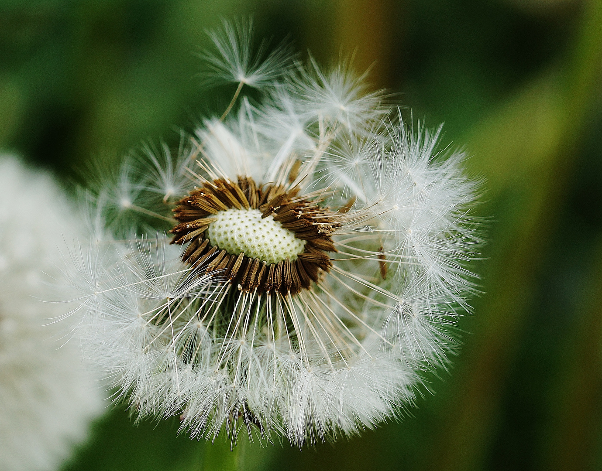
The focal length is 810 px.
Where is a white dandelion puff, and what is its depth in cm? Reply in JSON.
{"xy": [289, 269], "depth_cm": 7.7}
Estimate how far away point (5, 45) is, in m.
0.112
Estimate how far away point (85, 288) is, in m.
0.078
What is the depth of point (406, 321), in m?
0.080
